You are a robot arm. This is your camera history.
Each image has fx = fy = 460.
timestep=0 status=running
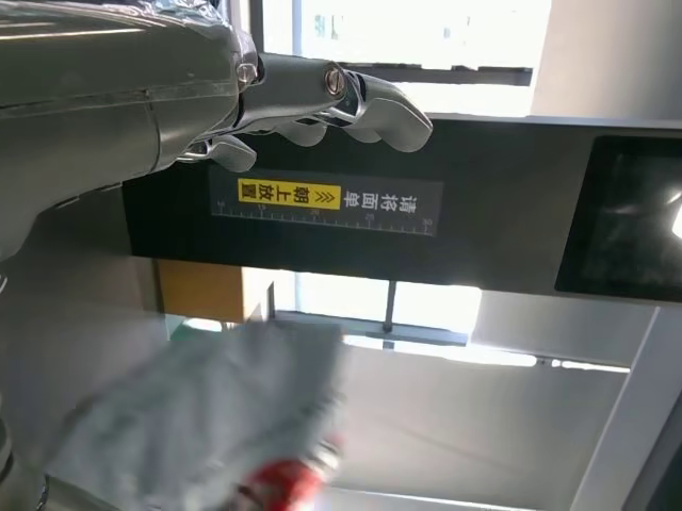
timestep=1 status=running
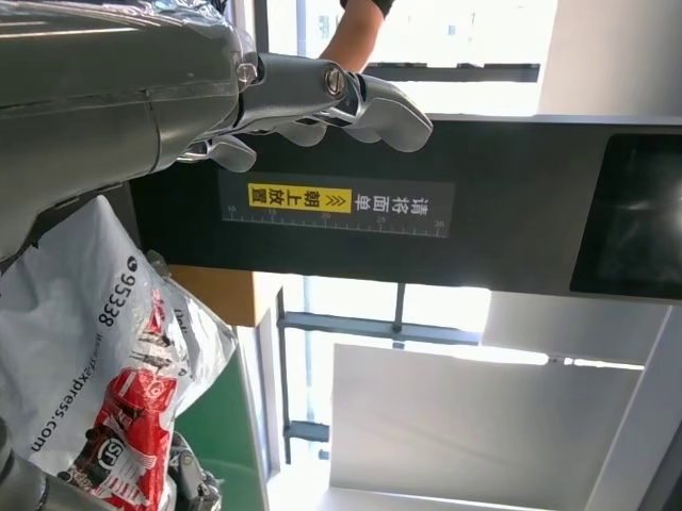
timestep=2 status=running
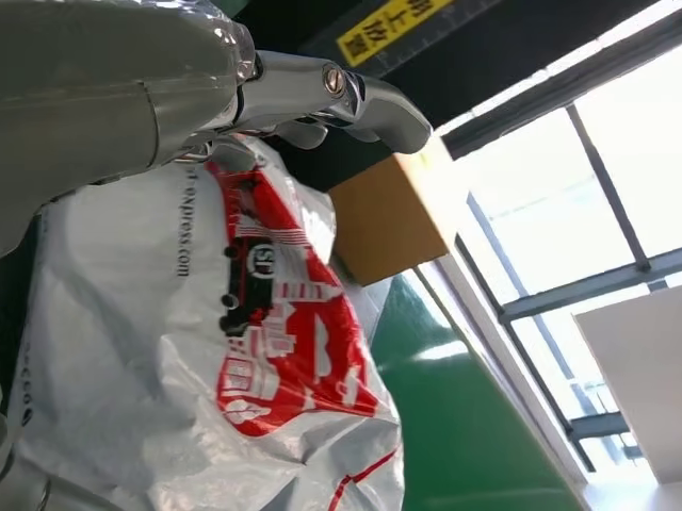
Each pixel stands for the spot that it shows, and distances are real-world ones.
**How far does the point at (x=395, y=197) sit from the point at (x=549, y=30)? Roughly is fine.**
0.17 m

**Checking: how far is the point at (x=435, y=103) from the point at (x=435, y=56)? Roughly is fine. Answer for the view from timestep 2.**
0.03 m

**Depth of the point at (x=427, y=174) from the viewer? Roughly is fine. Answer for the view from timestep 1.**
0.31 m

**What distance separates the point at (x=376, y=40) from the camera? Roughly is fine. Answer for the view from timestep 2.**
0.28 m

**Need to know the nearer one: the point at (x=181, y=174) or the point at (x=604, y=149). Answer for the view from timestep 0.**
the point at (x=604, y=149)

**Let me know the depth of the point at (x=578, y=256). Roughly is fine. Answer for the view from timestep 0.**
0.32 m

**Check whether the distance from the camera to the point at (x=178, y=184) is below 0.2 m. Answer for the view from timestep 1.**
no

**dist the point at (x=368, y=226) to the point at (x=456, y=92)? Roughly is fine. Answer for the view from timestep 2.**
0.16 m

